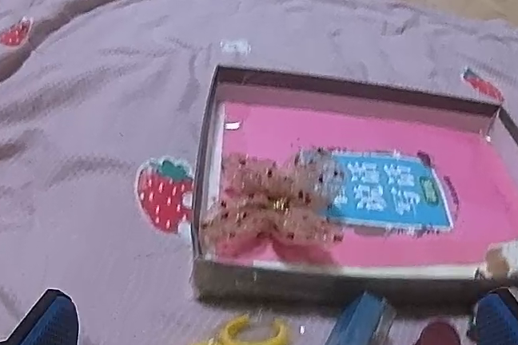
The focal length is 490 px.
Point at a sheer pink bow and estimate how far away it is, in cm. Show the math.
Position in the image: (272, 203)
Opposite edges: (213, 205), (334, 199)
Apparent size = sqrt((334 - 213)**2 + (205 - 199)**2) = 121 px
Actual size ~ 8.3 cm
Depth = focal length * actual size / apparent size = 490 * 8.3 / 121 = 33.6 cm
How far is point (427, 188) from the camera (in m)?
0.410
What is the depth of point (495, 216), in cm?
39.9
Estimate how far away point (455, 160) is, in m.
0.456
